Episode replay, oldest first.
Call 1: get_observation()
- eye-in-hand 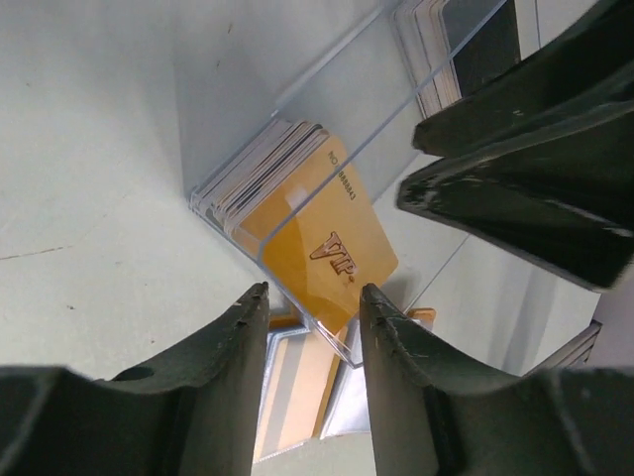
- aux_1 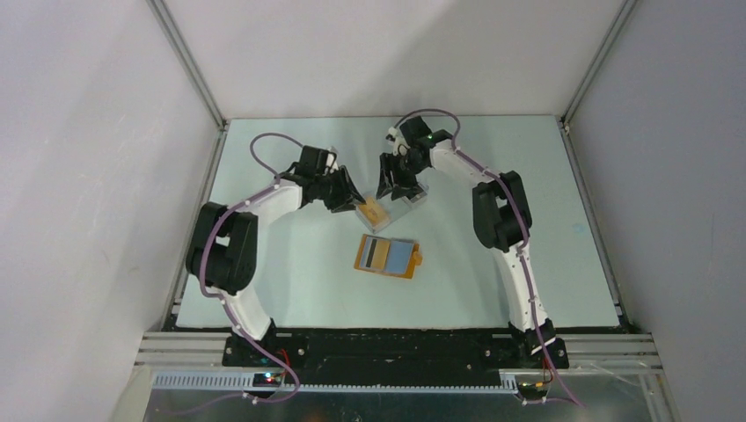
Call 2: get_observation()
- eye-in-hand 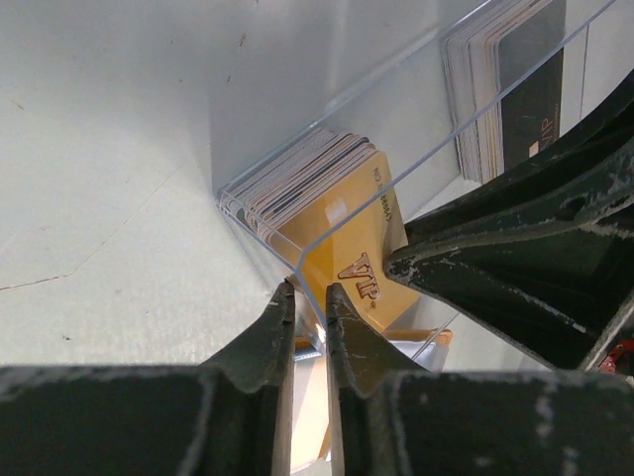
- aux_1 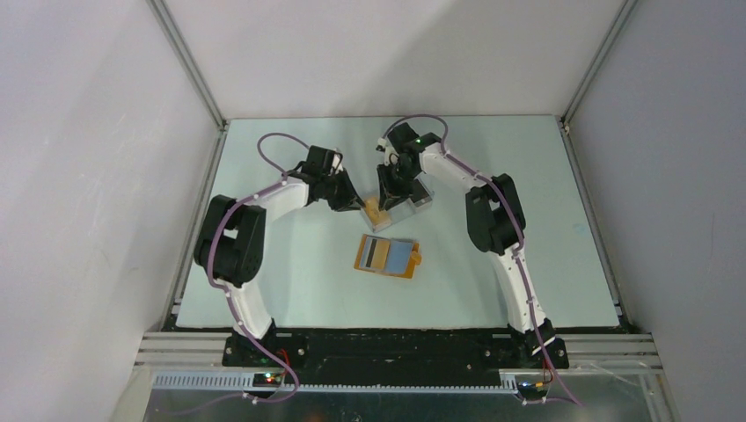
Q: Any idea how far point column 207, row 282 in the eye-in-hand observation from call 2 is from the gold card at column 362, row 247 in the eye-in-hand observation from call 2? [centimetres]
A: Just about 6.9 cm.
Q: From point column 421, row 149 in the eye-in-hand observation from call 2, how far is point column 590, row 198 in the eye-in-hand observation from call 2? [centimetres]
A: Roughly 12.4 cm.
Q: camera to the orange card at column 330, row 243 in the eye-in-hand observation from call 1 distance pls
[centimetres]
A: Approximately 18.9 cm.
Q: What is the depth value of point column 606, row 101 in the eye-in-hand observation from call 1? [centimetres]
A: 11.7 cm or so.
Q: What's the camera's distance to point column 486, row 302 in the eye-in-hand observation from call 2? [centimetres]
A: I'd say 16.3 cm.
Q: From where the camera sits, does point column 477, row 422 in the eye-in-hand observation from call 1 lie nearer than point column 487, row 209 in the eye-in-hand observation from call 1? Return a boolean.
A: True
